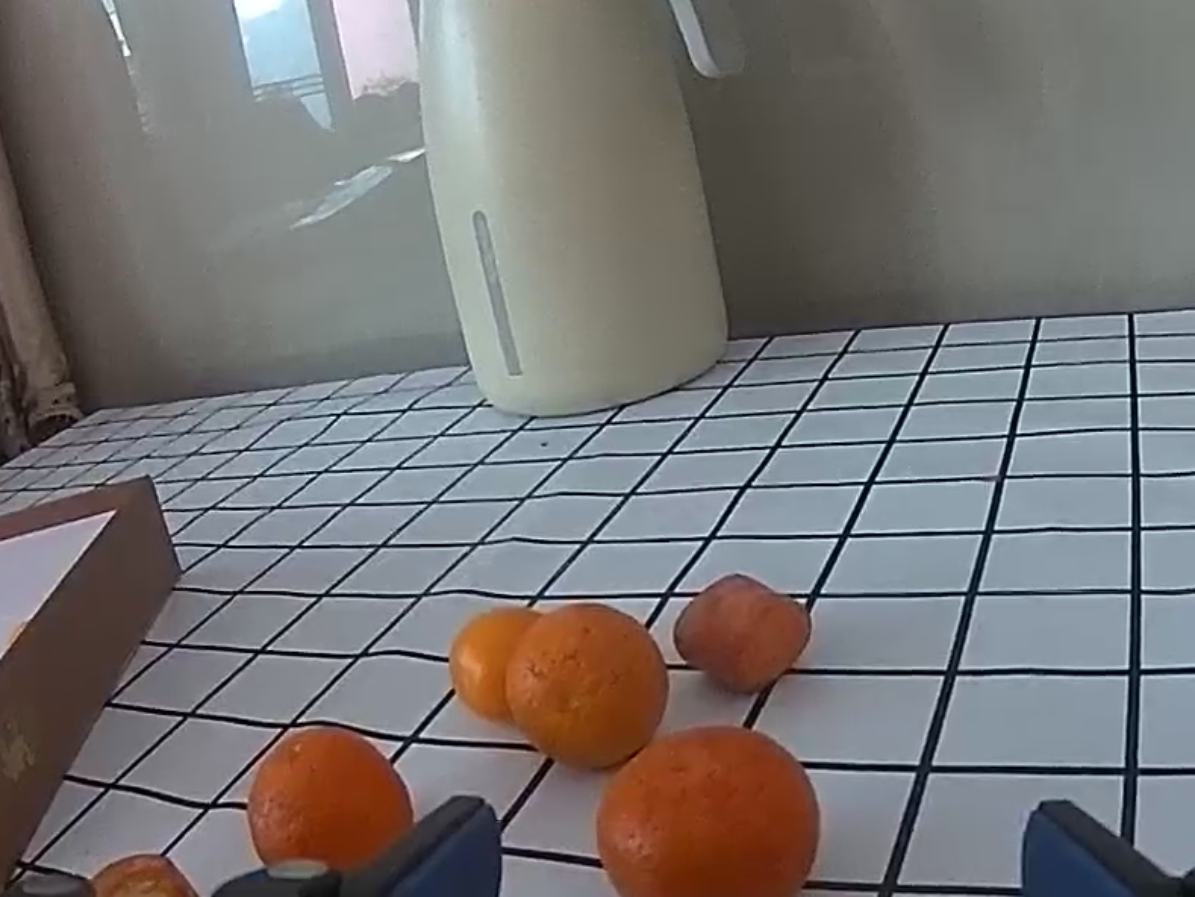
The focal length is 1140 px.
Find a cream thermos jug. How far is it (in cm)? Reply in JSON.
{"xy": [567, 190], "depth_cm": 49.0}
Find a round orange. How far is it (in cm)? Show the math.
Position in the image: (711, 825)
Opposite edges: (599, 847), (818, 816)
Apparent size = √((818 - 599)² + (847 - 816)²) = 221 px
Actual size ≈ 4.2 cm
Distance from the camera = focal length · actual size / apparent size = 1140 · 4.2 / 221 = 21.7 cm
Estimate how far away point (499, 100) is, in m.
0.47
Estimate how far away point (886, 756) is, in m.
0.26
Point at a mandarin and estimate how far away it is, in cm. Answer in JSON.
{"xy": [332, 797], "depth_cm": 23.1}
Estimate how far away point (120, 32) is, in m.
0.67
